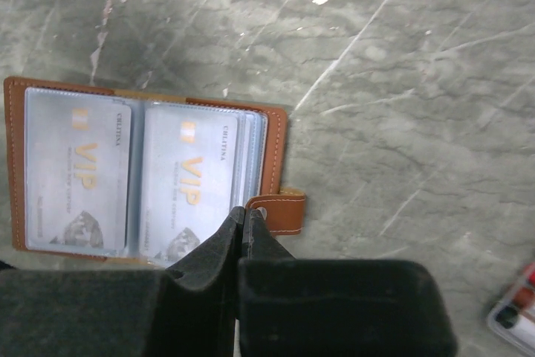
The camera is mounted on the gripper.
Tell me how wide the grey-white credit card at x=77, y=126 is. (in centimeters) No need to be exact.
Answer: ~6 centimeters
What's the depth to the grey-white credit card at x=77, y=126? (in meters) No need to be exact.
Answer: ~0.18 meters
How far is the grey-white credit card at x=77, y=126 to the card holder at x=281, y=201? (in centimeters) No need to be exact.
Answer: ~12 centimeters
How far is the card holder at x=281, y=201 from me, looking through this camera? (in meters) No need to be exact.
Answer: ~0.17 meters
